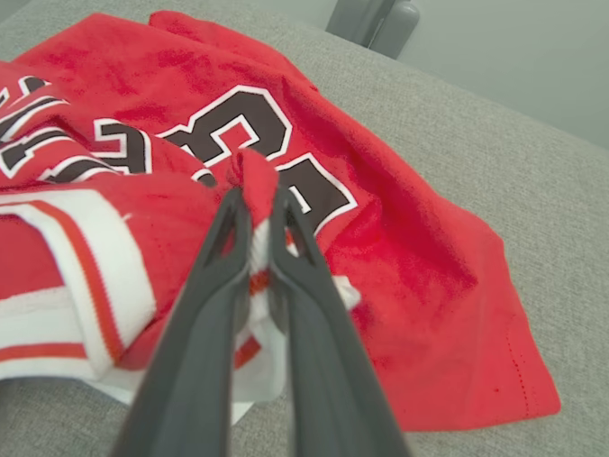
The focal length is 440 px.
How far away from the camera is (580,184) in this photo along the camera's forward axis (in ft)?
0.846

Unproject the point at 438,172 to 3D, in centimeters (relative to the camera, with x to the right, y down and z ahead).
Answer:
(6.8, -3.0, 23.6)

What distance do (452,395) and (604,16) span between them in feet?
1.646

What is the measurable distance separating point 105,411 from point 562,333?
7.34 inches

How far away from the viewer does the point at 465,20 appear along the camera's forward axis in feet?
1.730

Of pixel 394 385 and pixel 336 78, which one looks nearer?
pixel 394 385

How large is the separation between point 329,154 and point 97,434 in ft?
0.438

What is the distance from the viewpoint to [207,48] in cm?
18.4

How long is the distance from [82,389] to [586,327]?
208mm

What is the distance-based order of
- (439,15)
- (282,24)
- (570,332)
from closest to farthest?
(570,332), (282,24), (439,15)

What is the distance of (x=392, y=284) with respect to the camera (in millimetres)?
167

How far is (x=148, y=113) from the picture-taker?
0.179 metres

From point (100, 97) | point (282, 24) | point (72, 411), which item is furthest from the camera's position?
point (282, 24)

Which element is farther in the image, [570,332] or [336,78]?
[336,78]

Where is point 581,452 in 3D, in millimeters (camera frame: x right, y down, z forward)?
(103, 83, 184)

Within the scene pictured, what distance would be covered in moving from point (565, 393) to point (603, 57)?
18.86 inches

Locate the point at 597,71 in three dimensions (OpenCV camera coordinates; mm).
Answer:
(341, -184, 534)

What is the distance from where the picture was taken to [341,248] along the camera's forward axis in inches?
6.84

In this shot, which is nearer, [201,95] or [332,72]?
[201,95]

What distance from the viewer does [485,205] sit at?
0.760 ft

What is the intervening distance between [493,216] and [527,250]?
0.069ft

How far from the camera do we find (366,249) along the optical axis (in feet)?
0.573

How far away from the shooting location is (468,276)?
0.521ft
